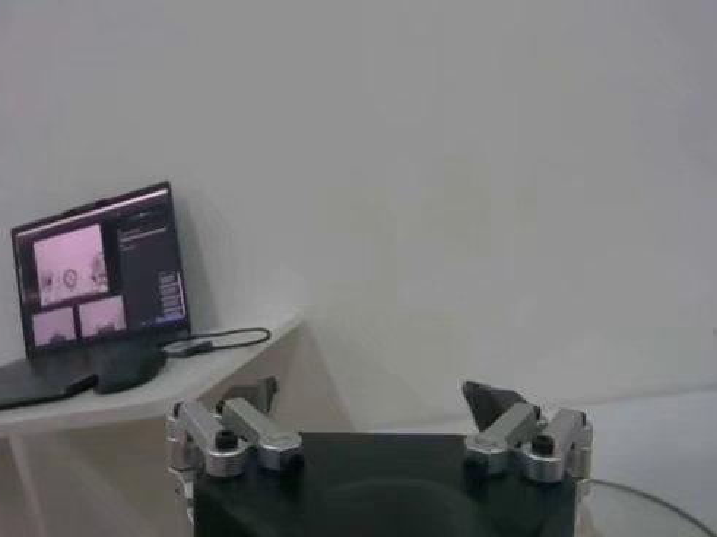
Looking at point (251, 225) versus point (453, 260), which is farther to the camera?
point (251, 225)

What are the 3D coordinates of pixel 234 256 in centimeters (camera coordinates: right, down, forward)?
(-21.2, -2.1, 81.8)

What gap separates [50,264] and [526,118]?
873 mm

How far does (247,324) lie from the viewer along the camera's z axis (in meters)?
0.818

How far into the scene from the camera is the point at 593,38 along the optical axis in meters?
0.638

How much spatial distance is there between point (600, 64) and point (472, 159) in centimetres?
20.0

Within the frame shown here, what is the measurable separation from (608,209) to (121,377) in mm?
639

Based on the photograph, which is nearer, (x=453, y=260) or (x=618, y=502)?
(x=618, y=502)

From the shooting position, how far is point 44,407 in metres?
0.521

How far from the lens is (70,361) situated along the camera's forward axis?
2.392 ft

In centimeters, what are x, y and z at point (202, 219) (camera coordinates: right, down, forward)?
(-27.1, -8.4, 83.2)

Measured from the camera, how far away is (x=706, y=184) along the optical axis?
0.617 meters

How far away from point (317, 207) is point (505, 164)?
29.0 centimetres

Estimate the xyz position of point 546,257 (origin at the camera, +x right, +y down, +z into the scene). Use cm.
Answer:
(26.3, -1.5, 67.7)

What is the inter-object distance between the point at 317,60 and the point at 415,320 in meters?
0.428

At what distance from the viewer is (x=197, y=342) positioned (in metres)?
0.661

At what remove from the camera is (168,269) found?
2.687ft

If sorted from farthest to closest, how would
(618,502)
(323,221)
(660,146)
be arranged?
(323,221) > (660,146) > (618,502)

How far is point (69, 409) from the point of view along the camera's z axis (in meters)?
0.491

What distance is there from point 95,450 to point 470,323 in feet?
2.489

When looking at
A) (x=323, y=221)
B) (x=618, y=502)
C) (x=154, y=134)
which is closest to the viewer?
(x=618, y=502)

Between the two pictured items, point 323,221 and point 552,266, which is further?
point 323,221

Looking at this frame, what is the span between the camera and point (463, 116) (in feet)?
2.276
